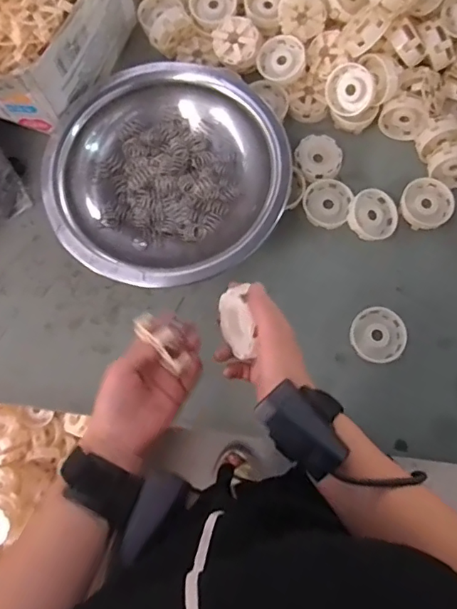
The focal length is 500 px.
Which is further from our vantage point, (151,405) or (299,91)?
(299,91)

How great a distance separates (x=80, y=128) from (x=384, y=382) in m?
0.519

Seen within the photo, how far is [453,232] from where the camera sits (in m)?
0.659

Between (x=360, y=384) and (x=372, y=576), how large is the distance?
361 mm

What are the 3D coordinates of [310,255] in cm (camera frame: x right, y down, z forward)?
(11.1, -6.7, 67.9)

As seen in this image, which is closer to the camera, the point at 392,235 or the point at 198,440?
the point at 392,235

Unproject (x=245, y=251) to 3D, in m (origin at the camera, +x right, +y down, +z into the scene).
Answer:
(0.021, -0.066, 0.616)

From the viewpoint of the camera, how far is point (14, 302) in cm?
68.4

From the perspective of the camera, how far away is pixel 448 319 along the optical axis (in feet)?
2.117

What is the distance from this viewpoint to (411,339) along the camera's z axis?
2.142 feet

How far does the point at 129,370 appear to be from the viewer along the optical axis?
0.458m

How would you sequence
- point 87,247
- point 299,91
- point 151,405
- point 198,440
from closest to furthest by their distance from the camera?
1. point 151,405
2. point 87,247
3. point 299,91
4. point 198,440

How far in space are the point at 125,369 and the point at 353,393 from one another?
1.047 feet

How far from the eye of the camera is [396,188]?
2.154 ft

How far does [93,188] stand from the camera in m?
0.660

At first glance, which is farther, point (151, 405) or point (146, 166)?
point (146, 166)

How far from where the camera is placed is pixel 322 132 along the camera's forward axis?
0.706 meters

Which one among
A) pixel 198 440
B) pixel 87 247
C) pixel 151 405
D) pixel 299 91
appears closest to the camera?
pixel 151 405

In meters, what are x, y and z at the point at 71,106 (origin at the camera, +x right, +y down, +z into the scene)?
(-0.210, -0.266, 0.667)

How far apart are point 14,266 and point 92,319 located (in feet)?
0.436

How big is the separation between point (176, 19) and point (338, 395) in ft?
1.831

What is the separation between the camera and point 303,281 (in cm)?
68.0

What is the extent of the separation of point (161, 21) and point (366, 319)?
0.500 meters
